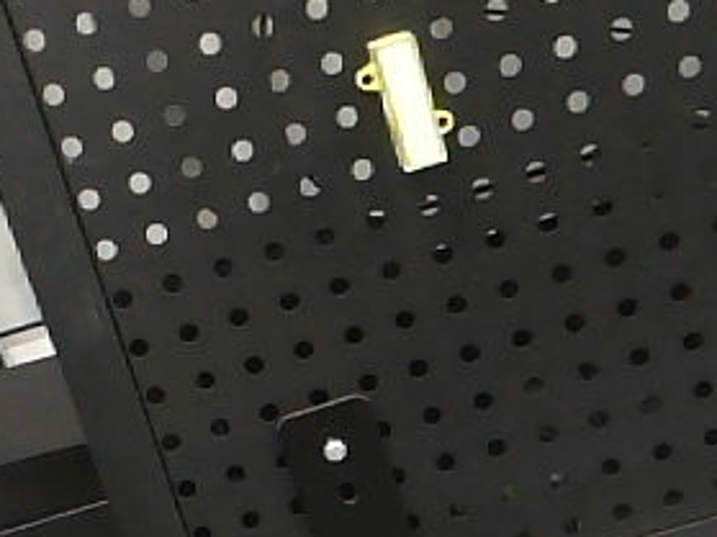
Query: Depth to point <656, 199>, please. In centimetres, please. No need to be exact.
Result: 39 cm
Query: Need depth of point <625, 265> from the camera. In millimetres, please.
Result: 389 mm
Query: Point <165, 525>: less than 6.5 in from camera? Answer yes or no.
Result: No
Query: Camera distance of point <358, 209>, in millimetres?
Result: 377 mm
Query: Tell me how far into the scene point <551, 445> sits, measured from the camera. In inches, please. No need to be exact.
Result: 16 in
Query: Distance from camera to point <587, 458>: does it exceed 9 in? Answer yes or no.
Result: Yes
